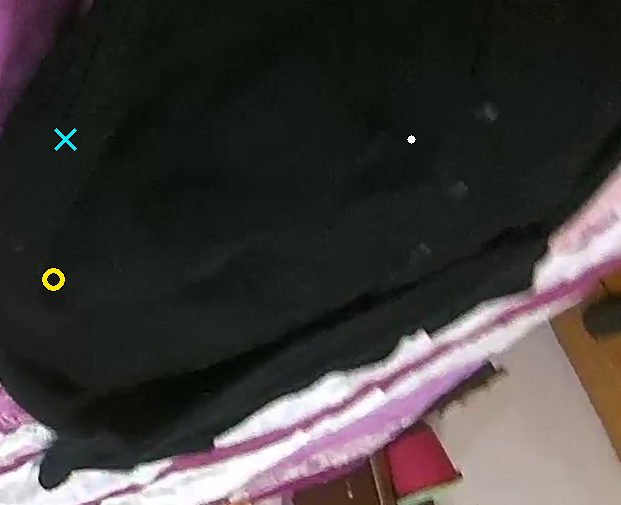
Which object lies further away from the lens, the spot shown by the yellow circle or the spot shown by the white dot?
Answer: The spot shown by the white dot.
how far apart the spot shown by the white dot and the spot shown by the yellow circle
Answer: 14 centimeters.
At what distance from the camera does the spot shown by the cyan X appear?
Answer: 14 centimeters.
